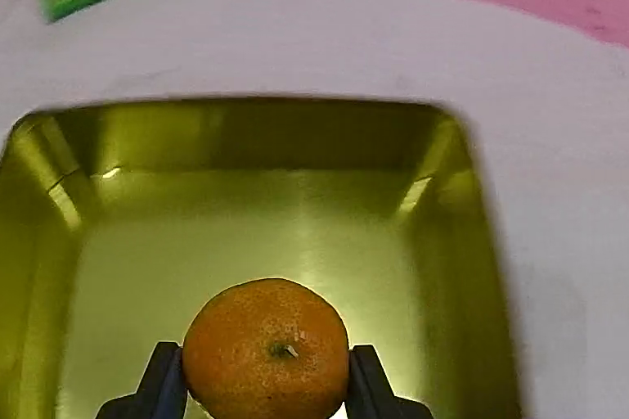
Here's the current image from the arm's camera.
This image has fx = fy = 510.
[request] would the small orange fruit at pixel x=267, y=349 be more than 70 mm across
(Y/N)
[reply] N.
